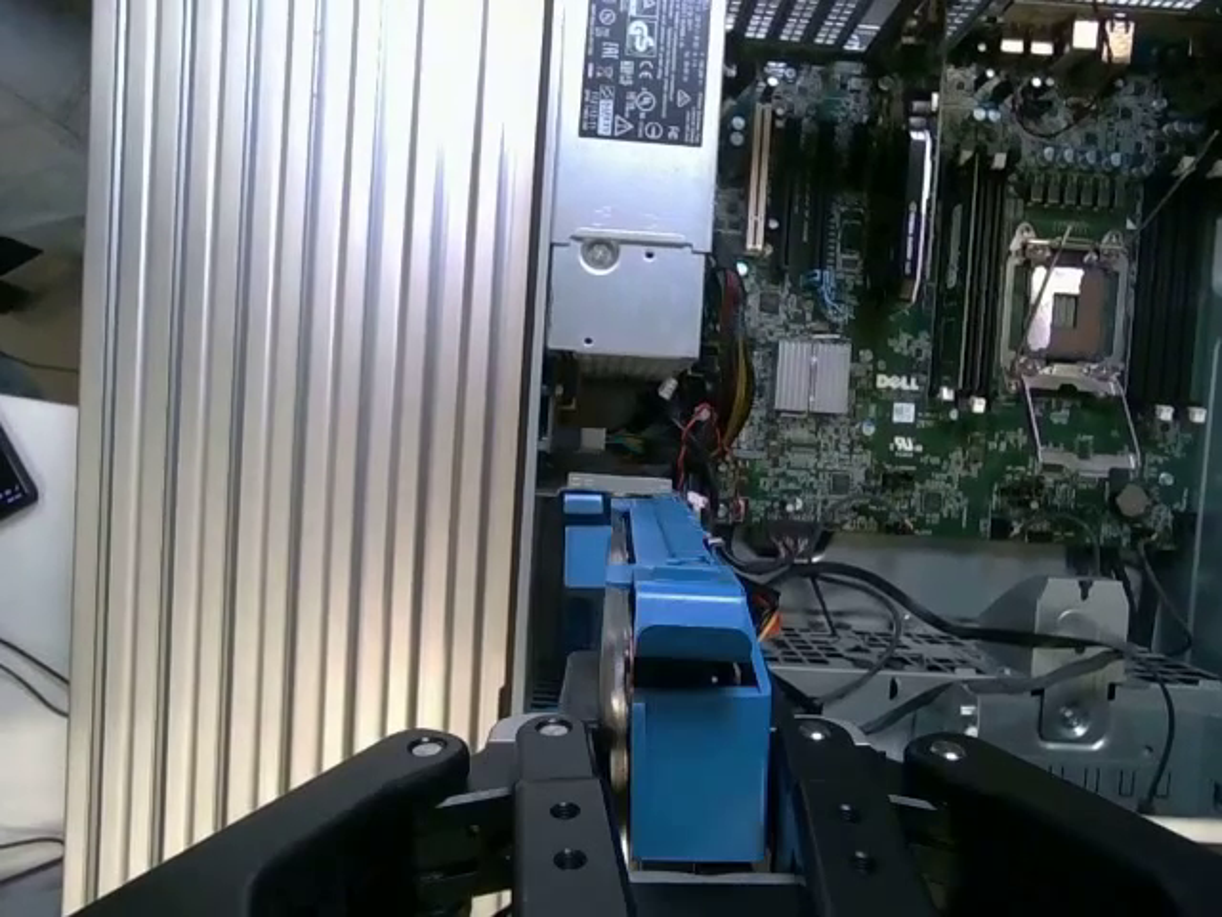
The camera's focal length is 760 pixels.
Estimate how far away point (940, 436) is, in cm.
46.4
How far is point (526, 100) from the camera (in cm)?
47.0
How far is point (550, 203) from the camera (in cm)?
30.3
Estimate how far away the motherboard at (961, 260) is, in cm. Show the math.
Actual size: about 28.7 cm
Edges: (956, 536), (966, 64)
Size in the image = sqrt((966 - 956)^2 + (536 - 64)^2) = 472 px
Depth = focal length * actual size / size in the image = 760 * 28.7 / 472 = 46.2 cm
